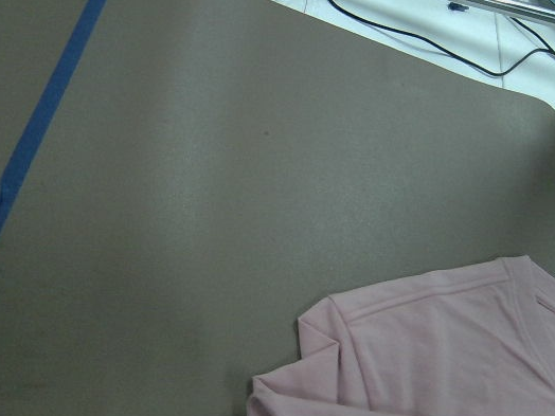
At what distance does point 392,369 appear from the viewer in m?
0.263

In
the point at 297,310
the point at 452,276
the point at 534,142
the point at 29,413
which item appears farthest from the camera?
the point at 534,142

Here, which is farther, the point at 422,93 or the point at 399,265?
the point at 422,93

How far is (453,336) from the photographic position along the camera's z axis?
11.27 inches

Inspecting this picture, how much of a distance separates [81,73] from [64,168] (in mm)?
64

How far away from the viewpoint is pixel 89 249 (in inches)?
9.48

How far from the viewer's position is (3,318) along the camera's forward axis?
0.215 m

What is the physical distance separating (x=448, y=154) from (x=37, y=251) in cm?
27.1

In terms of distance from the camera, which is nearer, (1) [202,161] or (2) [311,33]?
(1) [202,161]

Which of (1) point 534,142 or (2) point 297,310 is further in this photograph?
(1) point 534,142

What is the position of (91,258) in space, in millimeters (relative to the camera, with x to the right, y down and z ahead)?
(-90, 25, 239)

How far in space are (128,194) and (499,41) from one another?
21.70 inches

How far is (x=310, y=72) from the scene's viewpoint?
0.344 m

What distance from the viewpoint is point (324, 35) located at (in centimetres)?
36.5

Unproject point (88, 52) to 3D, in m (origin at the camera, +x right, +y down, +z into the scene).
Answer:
(-0.111, -0.091, 0.291)

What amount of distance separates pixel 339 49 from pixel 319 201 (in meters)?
0.132

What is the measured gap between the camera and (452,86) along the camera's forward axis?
0.386 m

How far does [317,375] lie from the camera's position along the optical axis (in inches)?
9.79

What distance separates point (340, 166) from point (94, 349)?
0.179 meters

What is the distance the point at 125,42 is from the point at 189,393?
20.9cm

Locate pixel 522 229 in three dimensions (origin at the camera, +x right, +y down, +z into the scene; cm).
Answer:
(17.1, 1.5, 34.3)

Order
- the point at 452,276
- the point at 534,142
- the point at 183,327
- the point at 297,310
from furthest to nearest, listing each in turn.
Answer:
the point at 534,142, the point at 452,276, the point at 297,310, the point at 183,327

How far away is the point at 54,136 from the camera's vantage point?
0.857 ft
